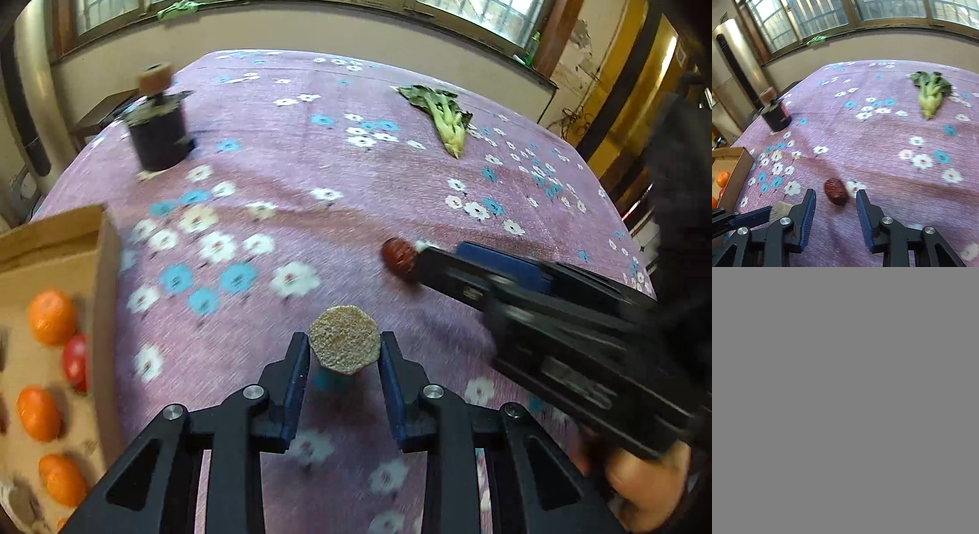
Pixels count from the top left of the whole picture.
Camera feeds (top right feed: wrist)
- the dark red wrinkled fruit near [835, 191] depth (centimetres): 15
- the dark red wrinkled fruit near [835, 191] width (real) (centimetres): 2
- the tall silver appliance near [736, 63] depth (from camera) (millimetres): 1173
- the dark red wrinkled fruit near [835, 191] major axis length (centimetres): 3
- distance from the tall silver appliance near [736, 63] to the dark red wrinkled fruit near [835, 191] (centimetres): 191
